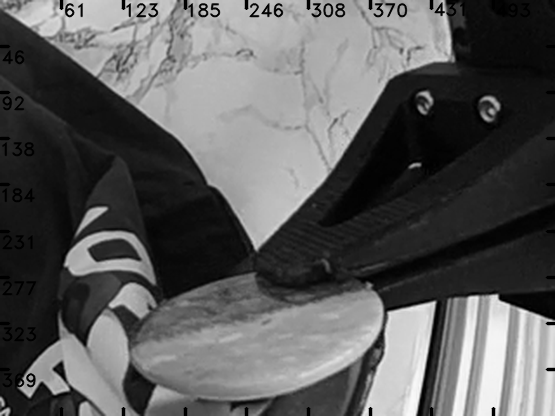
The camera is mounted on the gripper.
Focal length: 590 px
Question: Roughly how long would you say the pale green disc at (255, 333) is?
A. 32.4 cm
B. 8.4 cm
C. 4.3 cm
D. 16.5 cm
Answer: C

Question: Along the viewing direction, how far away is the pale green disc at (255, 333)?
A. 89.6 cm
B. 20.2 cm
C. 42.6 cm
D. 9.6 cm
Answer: D

